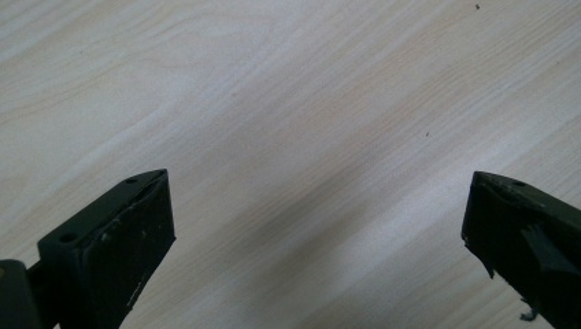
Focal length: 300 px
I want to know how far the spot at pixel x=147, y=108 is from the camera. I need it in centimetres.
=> roughly 14.4 cm
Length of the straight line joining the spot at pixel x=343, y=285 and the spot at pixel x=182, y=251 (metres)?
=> roughly 0.078 m
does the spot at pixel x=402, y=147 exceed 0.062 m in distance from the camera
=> yep
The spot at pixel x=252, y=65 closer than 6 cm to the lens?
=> nope
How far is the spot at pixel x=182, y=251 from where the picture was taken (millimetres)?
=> roughly 140 mm
